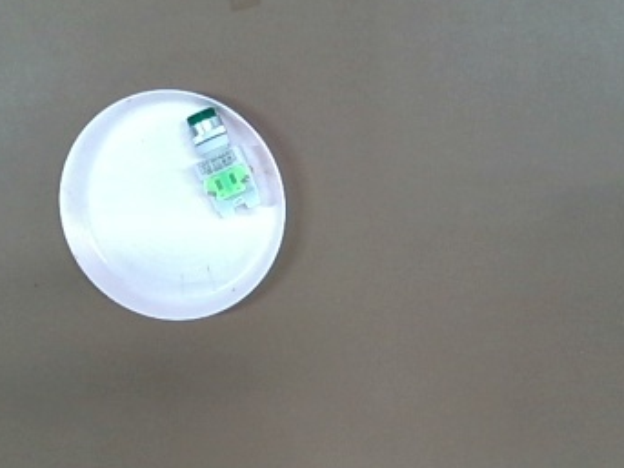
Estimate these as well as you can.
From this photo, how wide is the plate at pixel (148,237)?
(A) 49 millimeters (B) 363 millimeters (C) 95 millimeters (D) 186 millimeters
D
